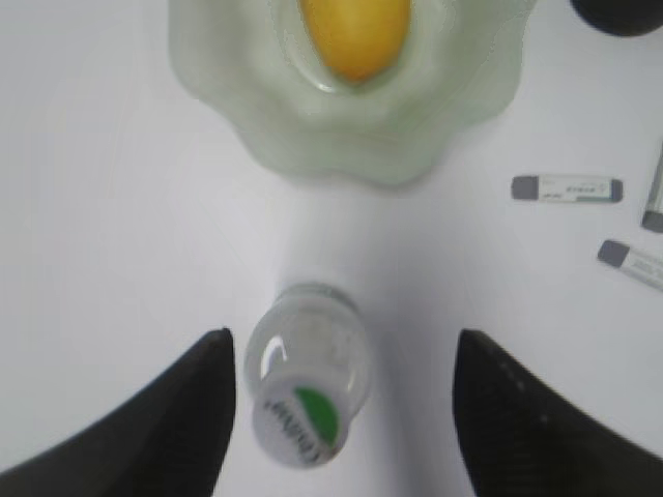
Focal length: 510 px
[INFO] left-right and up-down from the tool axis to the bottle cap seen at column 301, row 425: Left: 1.2 cm, down: 4.0 cm
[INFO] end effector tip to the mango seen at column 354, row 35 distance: 21.7 cm
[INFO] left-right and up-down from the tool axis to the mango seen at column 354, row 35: Right: 0.9 cm, up: 7.4 cm
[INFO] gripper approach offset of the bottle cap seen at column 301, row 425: 2.9 cm
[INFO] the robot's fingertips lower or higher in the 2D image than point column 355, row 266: Lower
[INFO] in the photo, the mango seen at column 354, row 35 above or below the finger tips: Above
